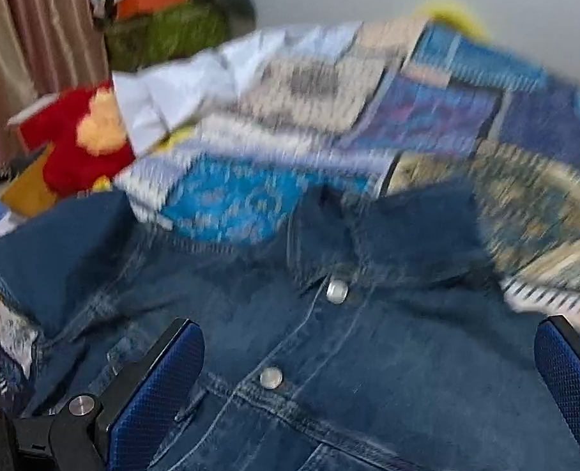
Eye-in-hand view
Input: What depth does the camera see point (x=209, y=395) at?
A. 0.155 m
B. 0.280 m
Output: B
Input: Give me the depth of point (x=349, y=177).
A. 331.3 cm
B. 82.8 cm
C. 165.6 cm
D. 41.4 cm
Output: D
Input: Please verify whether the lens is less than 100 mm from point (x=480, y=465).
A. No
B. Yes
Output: A
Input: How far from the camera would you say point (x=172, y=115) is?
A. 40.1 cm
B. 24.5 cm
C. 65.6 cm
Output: C
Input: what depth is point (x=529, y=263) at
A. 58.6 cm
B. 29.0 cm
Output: B
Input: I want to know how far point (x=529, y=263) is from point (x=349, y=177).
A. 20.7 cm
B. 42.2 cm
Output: A
